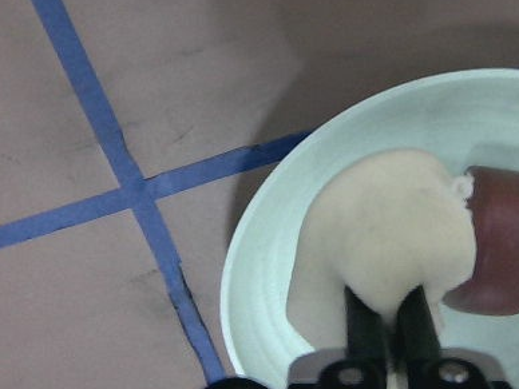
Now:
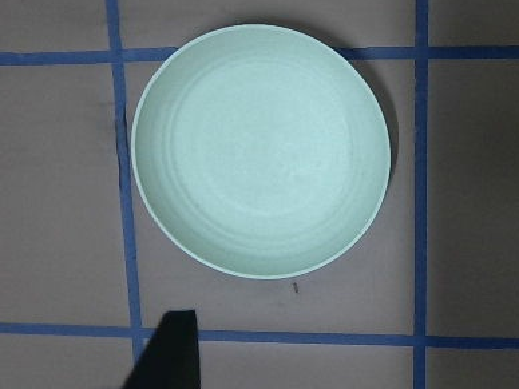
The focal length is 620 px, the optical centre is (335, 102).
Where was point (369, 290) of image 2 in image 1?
out of view
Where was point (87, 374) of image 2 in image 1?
out of view
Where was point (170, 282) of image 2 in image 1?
out of view
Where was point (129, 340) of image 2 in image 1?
out of view
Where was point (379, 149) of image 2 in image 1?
out of view
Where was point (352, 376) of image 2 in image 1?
out of view
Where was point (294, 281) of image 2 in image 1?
out of view
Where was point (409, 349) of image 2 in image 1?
out of view
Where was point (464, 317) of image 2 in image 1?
out of view
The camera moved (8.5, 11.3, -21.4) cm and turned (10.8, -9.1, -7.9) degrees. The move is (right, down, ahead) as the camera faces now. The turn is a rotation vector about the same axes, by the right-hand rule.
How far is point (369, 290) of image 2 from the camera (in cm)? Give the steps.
Same point in image 1: out of view, so can't triangulate
Estimated depth ≈ 50.9 cm
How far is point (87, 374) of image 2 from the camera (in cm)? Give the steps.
Same point in image 1: out of view, so can't triangulate
Estimated depth ≈ 54.1 cm
